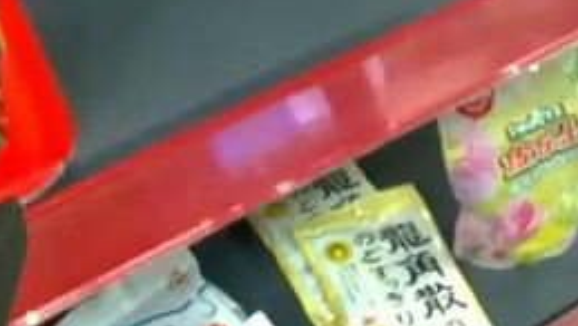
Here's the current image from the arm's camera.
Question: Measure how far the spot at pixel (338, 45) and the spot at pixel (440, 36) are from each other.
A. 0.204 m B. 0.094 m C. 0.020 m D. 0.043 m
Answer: D

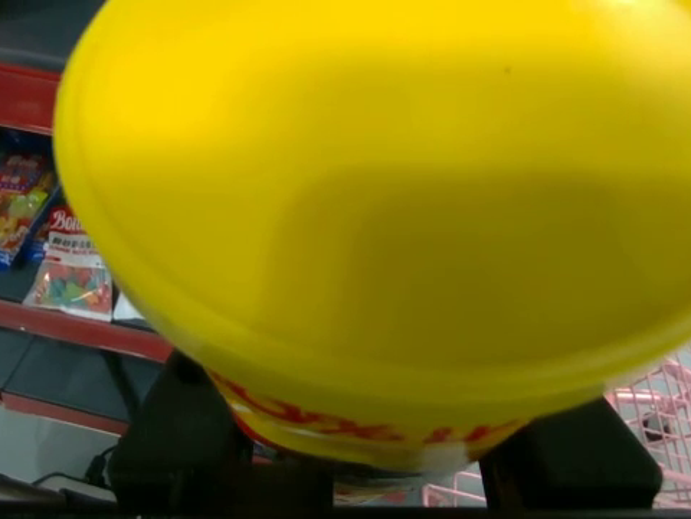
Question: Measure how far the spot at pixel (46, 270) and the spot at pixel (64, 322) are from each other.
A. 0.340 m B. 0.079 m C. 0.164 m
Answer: B

